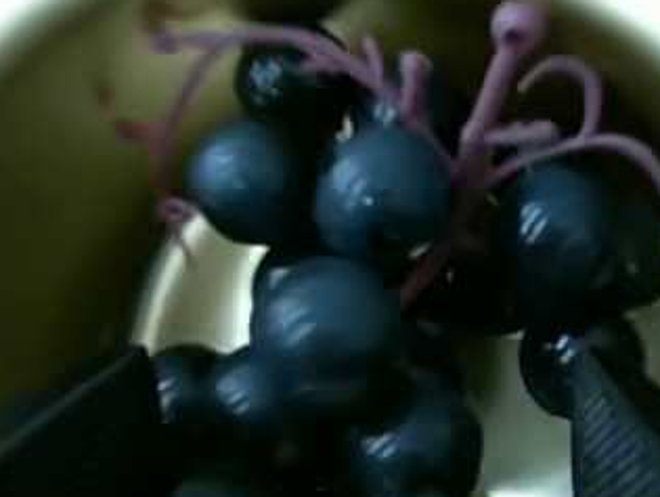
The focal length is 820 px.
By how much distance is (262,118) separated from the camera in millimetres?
124

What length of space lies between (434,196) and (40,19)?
6.3 cm

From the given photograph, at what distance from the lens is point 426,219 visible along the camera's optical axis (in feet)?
0.357

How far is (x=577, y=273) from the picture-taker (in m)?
0.109

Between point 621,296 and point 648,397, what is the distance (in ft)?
0.068

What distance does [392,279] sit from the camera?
0.117 metres

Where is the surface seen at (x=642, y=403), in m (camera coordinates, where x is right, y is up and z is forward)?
(0.037, -0.019, 0.095)

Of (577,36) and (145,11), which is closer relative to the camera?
(577,36)

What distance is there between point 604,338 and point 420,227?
1.34 inches

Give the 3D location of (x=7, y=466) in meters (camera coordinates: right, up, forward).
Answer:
(-0.032, -0.022, 0.090)

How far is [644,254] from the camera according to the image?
113 mm

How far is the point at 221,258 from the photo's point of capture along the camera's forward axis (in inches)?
7.31

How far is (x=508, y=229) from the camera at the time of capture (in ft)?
0.366

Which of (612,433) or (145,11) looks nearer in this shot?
(612,433)

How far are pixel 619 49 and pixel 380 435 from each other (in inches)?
2.35

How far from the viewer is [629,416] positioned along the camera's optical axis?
0.092 meters

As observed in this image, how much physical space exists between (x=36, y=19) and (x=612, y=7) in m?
0.082

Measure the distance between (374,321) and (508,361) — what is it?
62mm

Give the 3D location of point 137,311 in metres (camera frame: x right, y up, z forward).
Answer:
(-0.042, -0.013, 0.189)

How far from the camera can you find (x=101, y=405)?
0.356 feet
